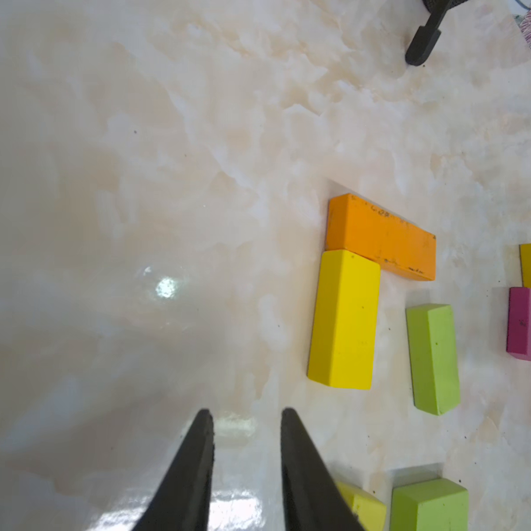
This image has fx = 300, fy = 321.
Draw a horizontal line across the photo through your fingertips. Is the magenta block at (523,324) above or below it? Above.
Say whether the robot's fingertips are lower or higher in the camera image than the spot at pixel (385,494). Higher.
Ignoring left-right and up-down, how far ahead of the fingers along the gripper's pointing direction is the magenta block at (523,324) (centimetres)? 15.6 centimetres.
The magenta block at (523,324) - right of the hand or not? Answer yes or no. Yes.
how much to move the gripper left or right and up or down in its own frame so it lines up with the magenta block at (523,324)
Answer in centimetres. 25.3 centimetres to the right; 8.5 centimetres down.
